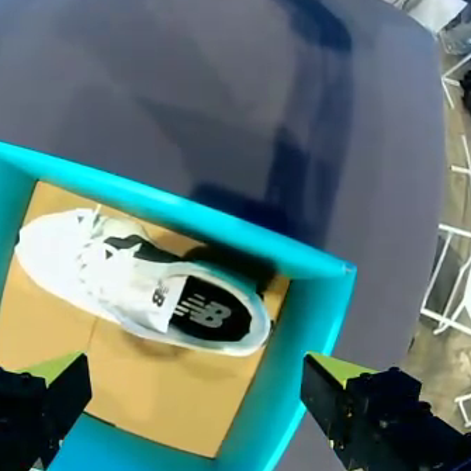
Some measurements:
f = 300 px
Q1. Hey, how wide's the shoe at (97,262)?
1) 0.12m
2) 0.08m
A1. 2

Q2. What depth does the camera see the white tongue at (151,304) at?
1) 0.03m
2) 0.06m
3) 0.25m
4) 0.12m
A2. 3

